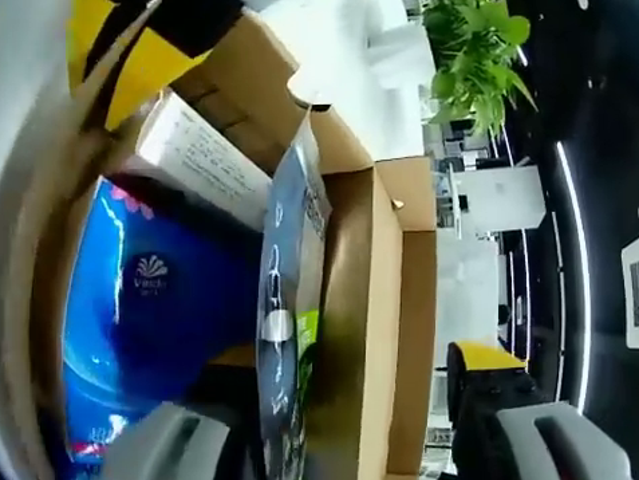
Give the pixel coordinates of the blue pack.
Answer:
(139, 292)

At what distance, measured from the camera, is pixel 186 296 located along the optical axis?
0.312 feet

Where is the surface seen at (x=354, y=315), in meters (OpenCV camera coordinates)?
(0.019, 0.044, 0.158)

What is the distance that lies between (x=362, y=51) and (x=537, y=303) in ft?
18.09

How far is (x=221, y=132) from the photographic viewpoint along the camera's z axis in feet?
0.49

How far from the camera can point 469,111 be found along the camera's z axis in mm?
486

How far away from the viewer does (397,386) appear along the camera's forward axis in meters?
0.27

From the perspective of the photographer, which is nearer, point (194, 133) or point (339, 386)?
point (194, 133)

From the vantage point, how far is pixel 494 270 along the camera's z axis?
0.89 metres

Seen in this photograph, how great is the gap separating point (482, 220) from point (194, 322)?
18.014 ft

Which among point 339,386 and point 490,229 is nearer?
point 339,386

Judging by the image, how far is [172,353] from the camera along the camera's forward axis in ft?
0.28

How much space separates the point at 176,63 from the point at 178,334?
0.09 m

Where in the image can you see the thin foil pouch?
[284, 333]

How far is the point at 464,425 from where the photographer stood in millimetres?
62

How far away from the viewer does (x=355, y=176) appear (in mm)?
181

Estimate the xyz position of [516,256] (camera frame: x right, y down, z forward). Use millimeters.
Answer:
(3645, 386, 4361)

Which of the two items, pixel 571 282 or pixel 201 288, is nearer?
pixel 201 288

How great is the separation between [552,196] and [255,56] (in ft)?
17.11
